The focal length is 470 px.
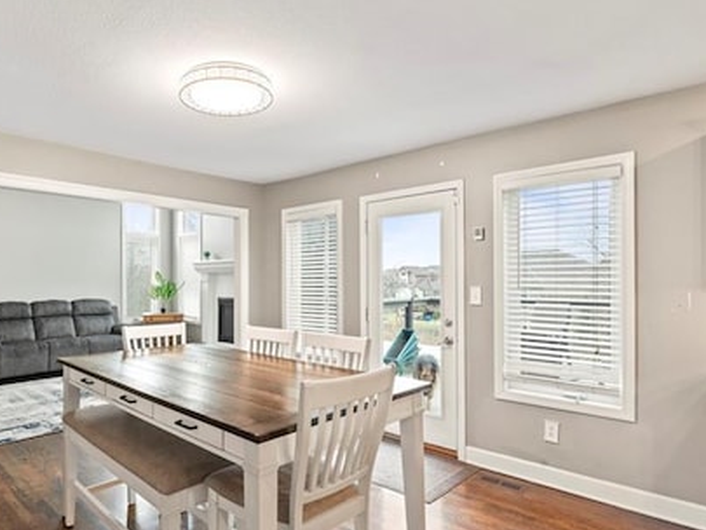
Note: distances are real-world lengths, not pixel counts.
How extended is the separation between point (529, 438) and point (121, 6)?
137 inches

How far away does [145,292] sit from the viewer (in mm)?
8467

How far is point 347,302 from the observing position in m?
4.46

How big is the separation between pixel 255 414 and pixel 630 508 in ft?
8.53

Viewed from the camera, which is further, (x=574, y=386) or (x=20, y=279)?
(x=20, y=279)

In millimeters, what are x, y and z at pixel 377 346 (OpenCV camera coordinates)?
(184, 732, 4248)

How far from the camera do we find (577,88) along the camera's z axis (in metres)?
2.95

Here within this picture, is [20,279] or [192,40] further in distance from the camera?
[20,279]

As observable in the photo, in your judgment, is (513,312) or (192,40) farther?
(513,312)

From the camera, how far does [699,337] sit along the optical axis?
2928 millimetres

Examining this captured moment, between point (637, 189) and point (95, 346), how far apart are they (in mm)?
6569

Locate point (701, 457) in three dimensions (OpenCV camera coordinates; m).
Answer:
(1.88, 1.07, 2.89)

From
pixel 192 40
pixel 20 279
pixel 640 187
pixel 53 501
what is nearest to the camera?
pixel 192 40

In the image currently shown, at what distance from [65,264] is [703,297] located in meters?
7.92

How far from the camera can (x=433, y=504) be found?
9.62ft

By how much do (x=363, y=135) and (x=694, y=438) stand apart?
9.01 feet

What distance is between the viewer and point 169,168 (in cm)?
426

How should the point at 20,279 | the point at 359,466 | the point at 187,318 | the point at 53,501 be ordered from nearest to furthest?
the point at 359,466, the point at 53,501, the point at 20,279, the point at 187,318

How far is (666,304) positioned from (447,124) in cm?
172

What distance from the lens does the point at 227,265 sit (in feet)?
23.4

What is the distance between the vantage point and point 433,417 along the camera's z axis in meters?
3.91

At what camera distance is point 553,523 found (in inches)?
110

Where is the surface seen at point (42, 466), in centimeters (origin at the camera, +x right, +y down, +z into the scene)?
(-229, 149, 310)
